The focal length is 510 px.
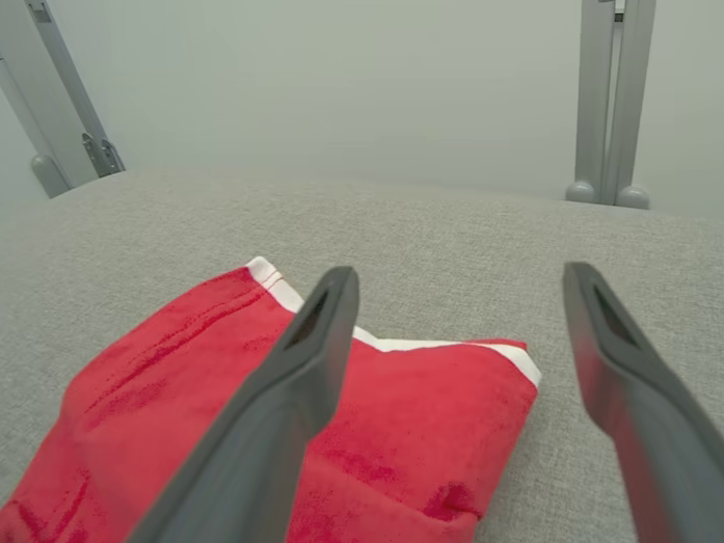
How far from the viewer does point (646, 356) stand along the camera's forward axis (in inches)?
3.00

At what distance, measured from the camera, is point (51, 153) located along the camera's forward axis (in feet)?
3.63

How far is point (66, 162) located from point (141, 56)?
1.069 ft

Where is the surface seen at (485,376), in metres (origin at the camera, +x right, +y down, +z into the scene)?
(0.048, 0.041, 0.196)

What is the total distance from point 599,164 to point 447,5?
0.928ft

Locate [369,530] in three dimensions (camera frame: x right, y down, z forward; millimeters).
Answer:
(3, 75, 154)

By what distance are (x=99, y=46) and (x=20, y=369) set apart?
2.819 ft

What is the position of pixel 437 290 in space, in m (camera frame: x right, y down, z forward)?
(0.046, 0.012, 0.309)

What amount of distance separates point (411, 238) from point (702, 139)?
42.8cm

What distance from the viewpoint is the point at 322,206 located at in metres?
0.44

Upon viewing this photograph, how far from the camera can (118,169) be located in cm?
118.1

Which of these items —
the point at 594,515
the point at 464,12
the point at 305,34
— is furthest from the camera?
the point at 305,34

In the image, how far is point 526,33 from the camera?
0.58 meters

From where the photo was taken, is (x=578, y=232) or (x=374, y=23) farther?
(x=374, y=23)

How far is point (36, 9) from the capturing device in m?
1.00

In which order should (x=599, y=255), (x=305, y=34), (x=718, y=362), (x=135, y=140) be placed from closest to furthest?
1. (x=718, y=362)
2. (x=599, y=255)
3. (x=305, y=34)
4. (x=135, y=140)

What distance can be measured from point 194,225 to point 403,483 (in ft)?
1.09

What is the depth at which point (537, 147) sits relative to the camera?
0.66 metres

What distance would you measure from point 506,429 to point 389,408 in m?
0.04

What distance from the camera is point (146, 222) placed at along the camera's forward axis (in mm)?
464

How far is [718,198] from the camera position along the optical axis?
0.57 metres

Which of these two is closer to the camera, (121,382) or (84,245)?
(121,382)

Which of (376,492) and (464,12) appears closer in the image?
(376,492)
